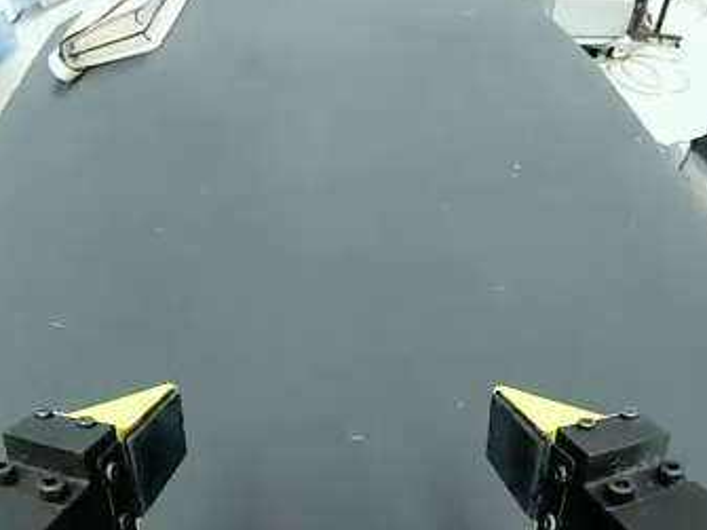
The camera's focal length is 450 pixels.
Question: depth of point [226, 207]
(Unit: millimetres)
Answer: 314 mm

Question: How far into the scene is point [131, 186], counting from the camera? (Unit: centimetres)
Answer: 33.7 cm

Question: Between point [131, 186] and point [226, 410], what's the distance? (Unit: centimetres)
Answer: 21.1 cm

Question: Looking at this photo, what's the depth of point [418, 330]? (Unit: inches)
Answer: 10.1 in

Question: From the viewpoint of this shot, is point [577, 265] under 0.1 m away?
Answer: no

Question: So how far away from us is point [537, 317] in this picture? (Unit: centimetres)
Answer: 25.3 cm

